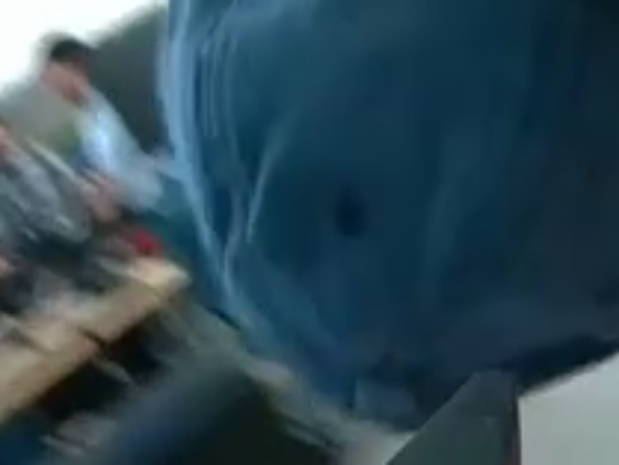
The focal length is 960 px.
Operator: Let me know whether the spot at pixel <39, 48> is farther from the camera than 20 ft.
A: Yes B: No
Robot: B
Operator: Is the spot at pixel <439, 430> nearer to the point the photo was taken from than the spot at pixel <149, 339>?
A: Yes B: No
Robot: A
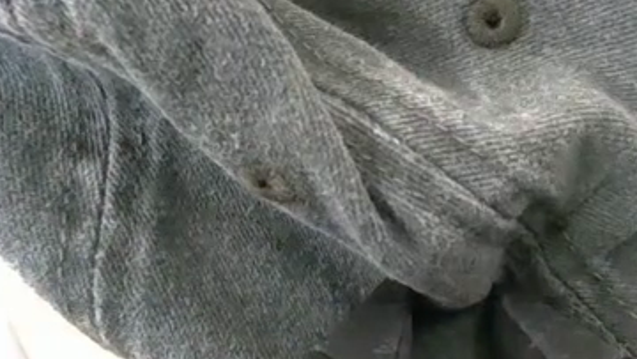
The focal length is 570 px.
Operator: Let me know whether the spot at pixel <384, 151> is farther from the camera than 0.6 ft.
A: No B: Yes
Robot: A
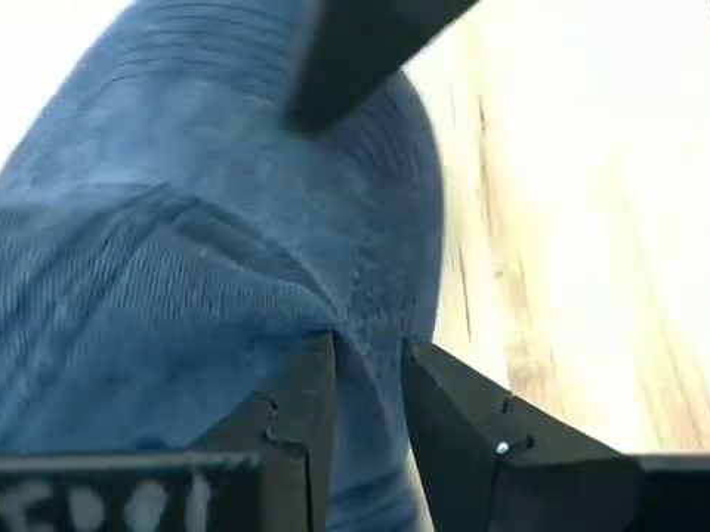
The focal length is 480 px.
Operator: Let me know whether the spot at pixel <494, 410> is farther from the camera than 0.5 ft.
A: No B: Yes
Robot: A
